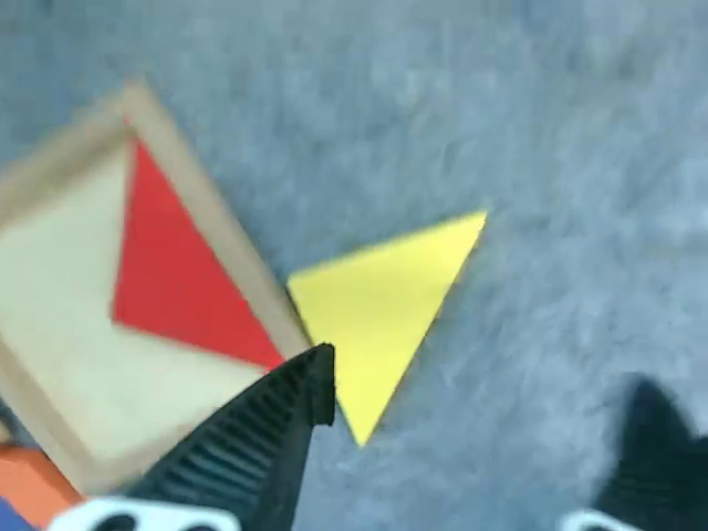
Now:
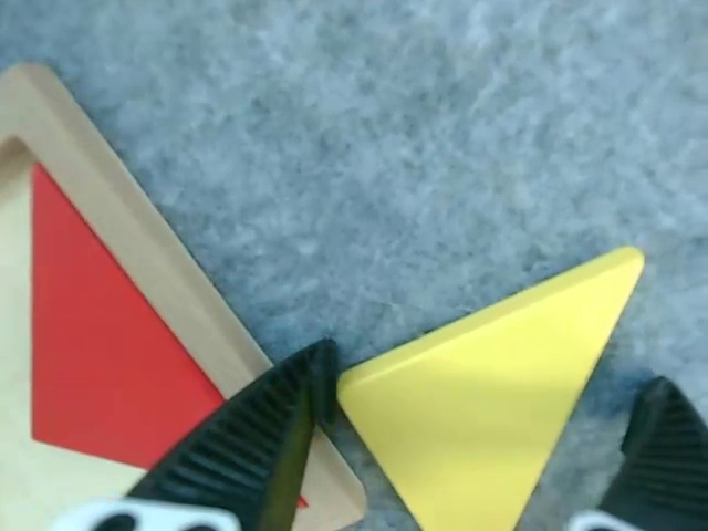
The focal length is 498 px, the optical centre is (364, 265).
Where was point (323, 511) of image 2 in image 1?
hidden
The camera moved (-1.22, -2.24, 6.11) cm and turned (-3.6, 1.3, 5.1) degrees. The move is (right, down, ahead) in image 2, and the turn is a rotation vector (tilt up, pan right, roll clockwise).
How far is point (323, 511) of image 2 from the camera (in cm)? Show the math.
Match in image 1: hidden, so can't triangulate
Depth: about 12.0 cm
